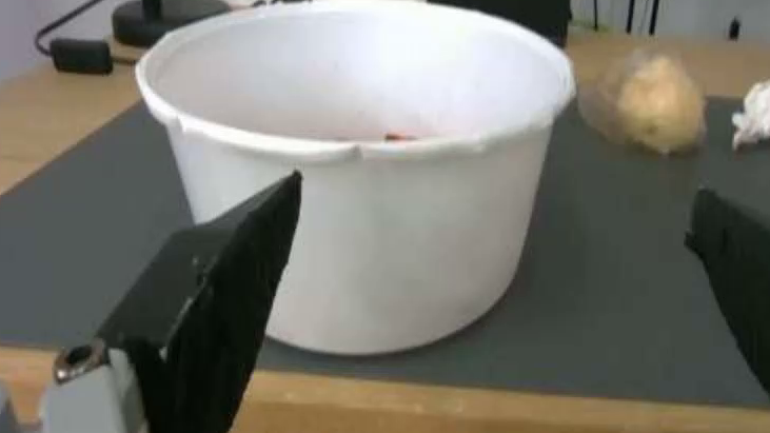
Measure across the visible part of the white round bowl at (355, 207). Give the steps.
Actual span ≈ 21.9 cm
Edges: (355, 0), (355, 354)
Apparent span = 354 − 0 = 354 px
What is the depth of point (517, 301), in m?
0.292
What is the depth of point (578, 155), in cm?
44.2
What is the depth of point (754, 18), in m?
3.149
